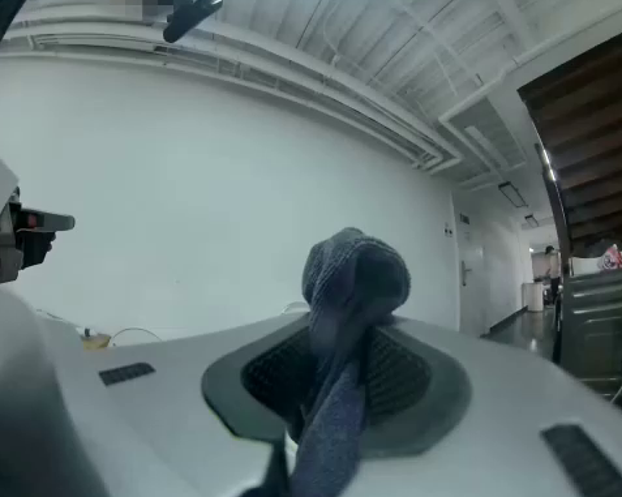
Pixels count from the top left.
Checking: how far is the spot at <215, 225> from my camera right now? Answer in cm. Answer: 115.5 cm
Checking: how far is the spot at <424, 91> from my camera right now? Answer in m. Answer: 1.282 m
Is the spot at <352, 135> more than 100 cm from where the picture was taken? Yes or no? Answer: Yes
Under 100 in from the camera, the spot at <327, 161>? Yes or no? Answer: Yes
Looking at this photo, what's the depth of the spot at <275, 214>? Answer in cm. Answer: 130.6 cm
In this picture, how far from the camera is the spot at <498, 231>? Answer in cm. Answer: 297.7 cm
